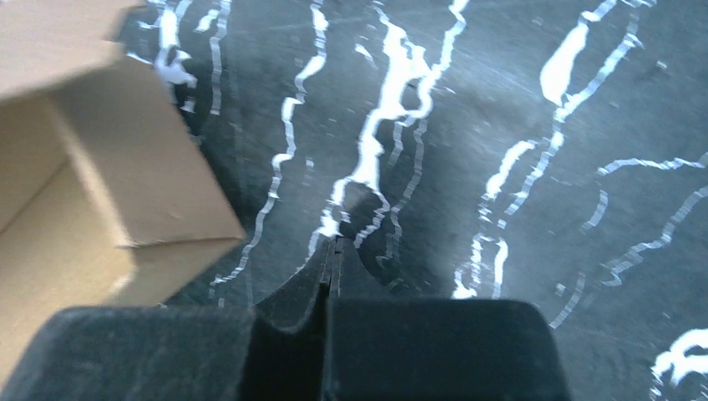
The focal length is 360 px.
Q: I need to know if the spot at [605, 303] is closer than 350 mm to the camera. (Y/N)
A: Y.
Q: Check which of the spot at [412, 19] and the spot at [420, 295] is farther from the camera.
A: The spot at [420, 295].
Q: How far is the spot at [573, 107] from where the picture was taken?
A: 133 mm.
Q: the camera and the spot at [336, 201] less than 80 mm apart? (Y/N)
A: N.
